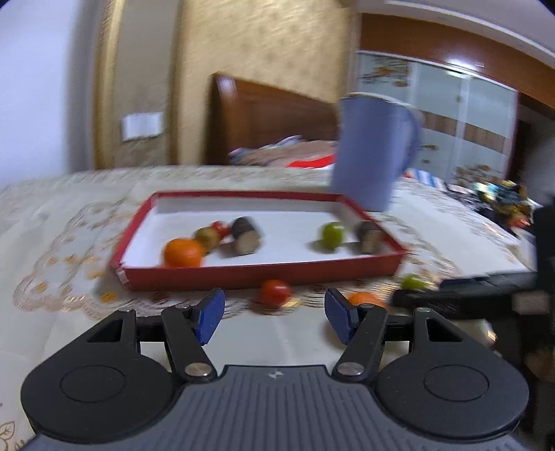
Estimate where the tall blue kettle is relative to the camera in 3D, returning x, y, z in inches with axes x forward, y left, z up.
(17.8, -8.1, 7.4)
